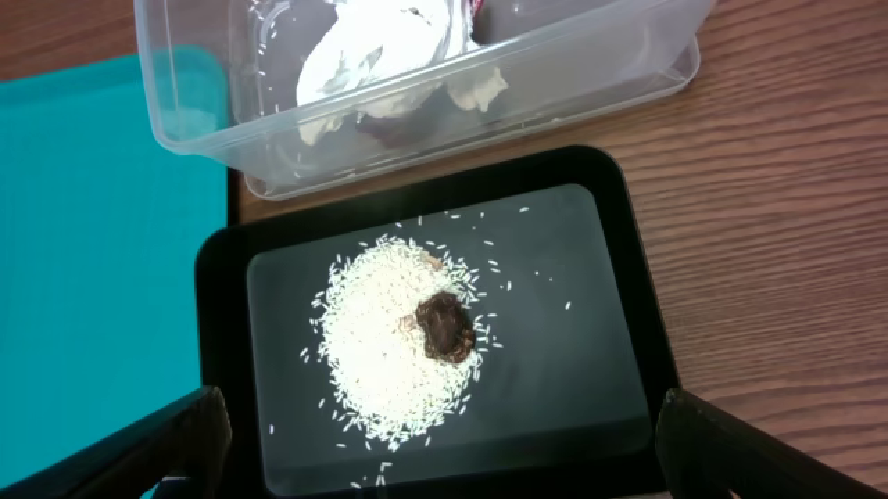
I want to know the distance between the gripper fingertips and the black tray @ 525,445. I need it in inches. 8.0
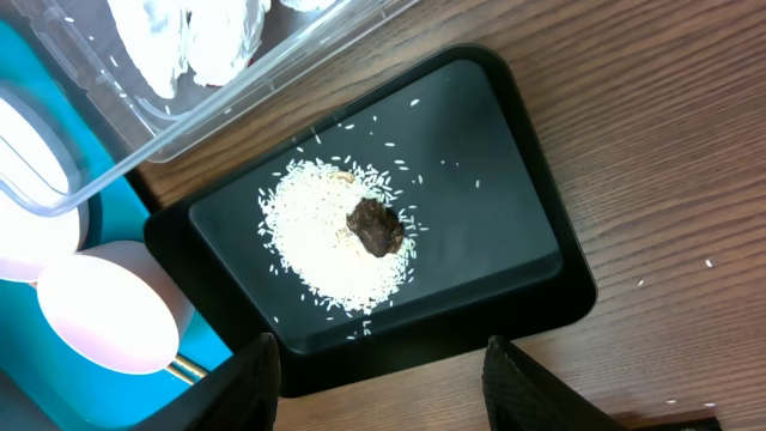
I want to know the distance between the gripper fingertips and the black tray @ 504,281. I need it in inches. 8.5
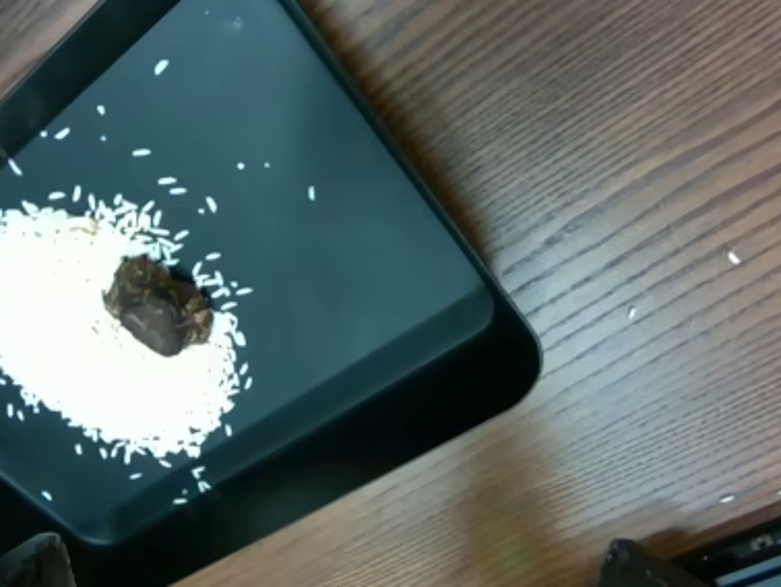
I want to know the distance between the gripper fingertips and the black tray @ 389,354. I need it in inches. 7.6
